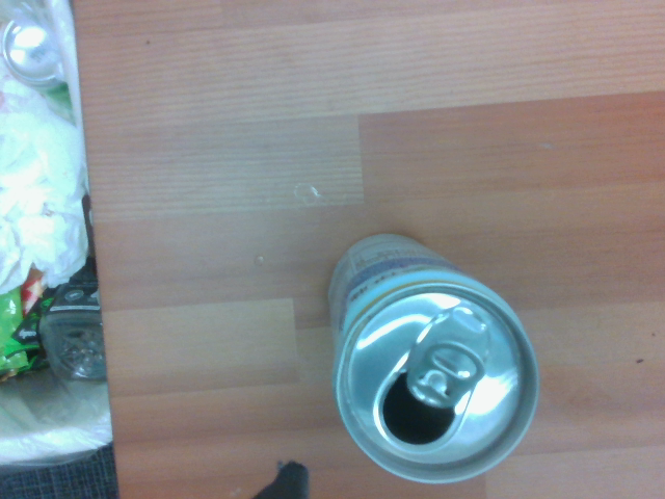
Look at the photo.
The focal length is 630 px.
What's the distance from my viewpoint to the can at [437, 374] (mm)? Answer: 162 mm
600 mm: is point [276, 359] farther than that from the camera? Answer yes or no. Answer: no
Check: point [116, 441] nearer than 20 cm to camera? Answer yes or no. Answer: no
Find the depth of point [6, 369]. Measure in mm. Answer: 475 mm
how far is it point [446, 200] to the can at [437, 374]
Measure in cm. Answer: 15.8 cm
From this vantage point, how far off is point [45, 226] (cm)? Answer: 47.8 cm
